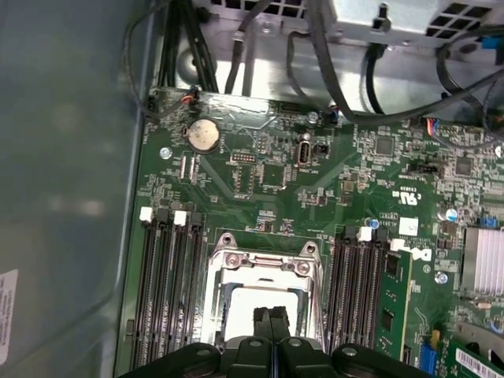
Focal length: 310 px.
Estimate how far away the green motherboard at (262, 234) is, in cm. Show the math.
Real span ≈ 22.9 cm
Endpoints: (131, 234), (465, 234)
Span in pixels = 465 - 131 = 334 px
Distance = focal length * real span / span in pixels = 310 * 22.9 / 334 = 21.3 cm
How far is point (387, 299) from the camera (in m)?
0.198
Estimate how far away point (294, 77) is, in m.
0.224
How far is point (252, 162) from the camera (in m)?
0.210
